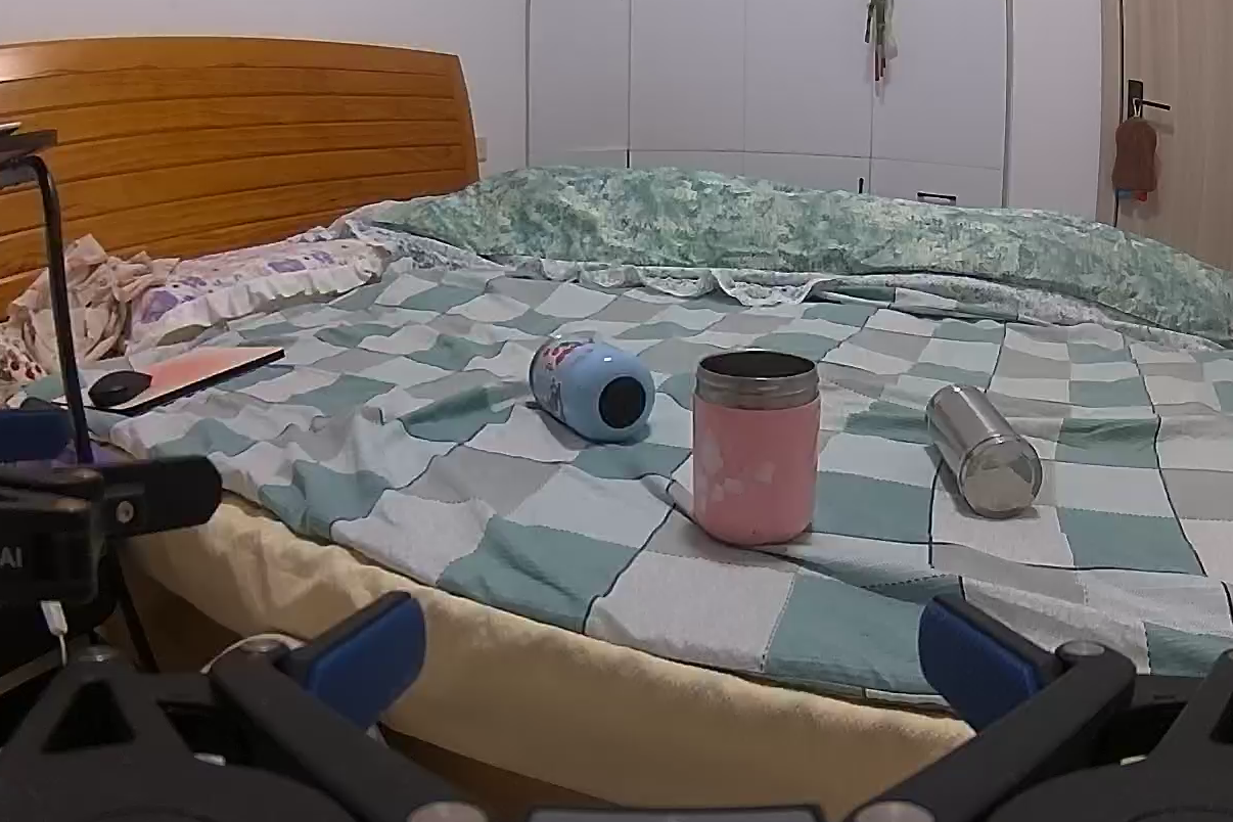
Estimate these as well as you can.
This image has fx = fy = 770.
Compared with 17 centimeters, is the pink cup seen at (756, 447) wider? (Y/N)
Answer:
N.
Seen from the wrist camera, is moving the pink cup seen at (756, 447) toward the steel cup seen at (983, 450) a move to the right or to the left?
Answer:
right
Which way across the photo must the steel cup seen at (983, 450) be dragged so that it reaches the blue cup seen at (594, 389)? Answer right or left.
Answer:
left
